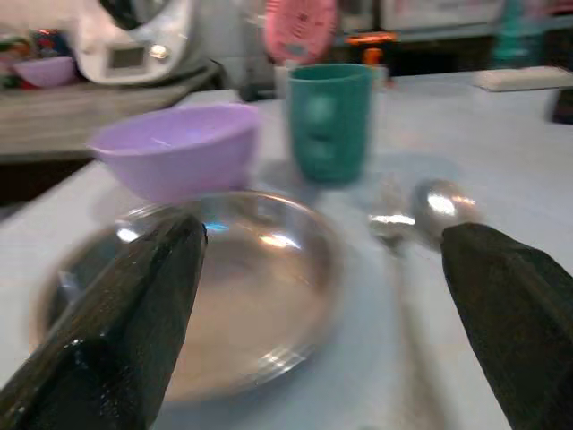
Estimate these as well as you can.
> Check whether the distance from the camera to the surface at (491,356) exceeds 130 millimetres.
no
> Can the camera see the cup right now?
yes
